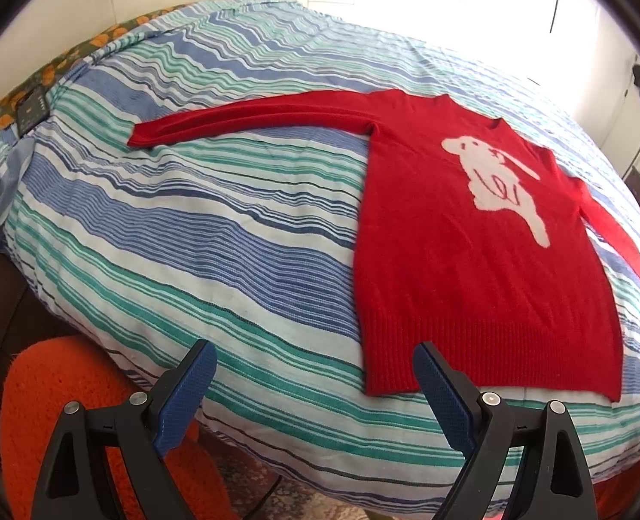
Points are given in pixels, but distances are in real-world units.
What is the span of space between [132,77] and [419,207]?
0.516 m

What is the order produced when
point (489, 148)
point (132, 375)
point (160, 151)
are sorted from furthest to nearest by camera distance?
point (489, 148) → point (160, 151) → point (132, 375)

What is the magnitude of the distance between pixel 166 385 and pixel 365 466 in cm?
10.7

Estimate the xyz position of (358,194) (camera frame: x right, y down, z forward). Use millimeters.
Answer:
(34, -58, 229)

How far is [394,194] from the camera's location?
22.7 centimetres

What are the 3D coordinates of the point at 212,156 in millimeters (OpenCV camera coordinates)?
(-116, -114, 258)

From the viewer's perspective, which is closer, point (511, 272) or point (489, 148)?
point (511, 272)

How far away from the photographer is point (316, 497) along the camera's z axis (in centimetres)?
40.5

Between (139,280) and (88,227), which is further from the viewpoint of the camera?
(88,227)

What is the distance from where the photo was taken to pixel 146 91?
310mm

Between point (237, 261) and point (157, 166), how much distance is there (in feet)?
0.594

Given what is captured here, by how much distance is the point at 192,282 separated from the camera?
14.7 cm

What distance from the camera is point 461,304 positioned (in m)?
0.162

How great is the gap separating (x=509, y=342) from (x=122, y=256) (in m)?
0.290

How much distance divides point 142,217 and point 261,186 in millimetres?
112

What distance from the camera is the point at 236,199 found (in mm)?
213

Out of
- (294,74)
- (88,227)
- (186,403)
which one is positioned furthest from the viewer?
(294,74)

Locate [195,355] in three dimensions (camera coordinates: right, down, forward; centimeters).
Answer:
(-4.9, 3.8, 9.2)

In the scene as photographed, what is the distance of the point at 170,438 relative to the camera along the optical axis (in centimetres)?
5.8

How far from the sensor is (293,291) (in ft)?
0.537

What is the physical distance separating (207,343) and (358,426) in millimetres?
88

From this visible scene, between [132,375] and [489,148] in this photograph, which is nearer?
[132,375]

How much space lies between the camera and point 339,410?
123 mm
